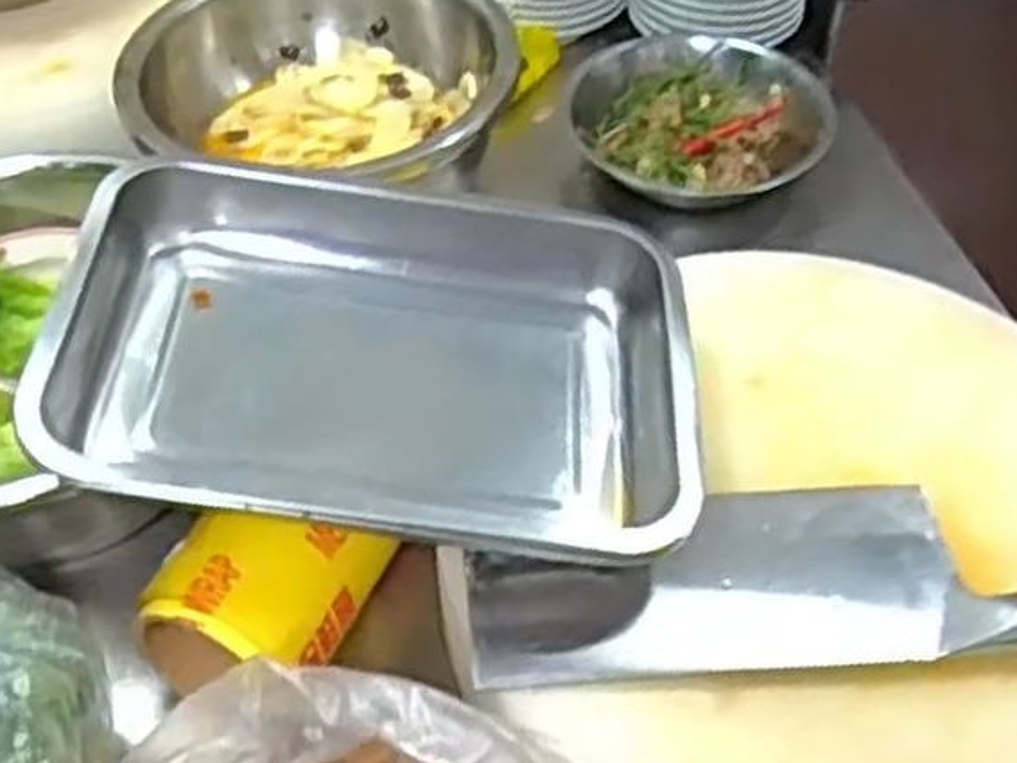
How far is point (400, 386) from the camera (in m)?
0.620
